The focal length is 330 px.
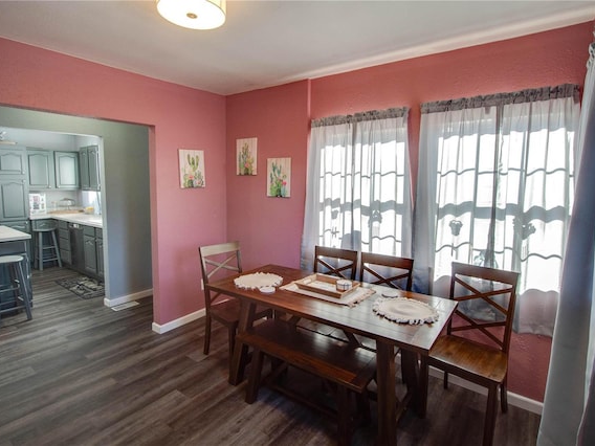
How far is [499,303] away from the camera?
7.50 feet

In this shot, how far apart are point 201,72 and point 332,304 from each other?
2338mm

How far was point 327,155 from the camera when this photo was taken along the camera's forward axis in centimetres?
302

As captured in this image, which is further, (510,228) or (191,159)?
(191,159)

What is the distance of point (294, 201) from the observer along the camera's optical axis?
10.9ft

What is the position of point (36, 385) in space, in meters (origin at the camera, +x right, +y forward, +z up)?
(-1.97, 2.43, -1.23)

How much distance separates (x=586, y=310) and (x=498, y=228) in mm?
950

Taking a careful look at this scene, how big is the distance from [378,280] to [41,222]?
19.1ft

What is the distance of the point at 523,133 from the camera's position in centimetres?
214

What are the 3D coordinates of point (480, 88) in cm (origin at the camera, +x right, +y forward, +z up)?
(128, 230, 94)

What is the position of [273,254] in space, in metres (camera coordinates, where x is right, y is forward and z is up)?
(-0.26, 3.53, -0.35)

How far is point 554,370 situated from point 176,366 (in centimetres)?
256

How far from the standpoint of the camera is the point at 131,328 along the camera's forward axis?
340cm

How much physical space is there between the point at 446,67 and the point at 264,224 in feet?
7.22

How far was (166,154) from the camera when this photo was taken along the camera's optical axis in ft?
10.6

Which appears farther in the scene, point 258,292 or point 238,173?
point 238,173

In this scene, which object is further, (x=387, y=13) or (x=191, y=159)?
(x=191, y=159)

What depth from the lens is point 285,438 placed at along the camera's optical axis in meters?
1.98

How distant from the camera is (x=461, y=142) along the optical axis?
2.35m

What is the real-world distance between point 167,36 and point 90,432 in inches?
102

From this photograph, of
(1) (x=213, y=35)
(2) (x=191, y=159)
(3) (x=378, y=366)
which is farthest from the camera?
(2) (x=191, y=159)

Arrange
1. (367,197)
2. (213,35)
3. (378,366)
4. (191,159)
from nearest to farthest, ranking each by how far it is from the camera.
(378,366)
(213,35)
(367,197)
(191,159)

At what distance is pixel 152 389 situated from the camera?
7.91ft
